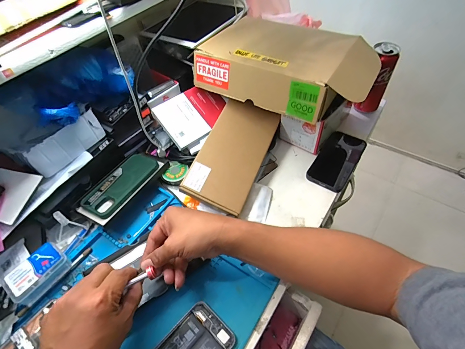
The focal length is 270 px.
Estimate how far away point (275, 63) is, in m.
0.49
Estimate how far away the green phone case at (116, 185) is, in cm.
52.1
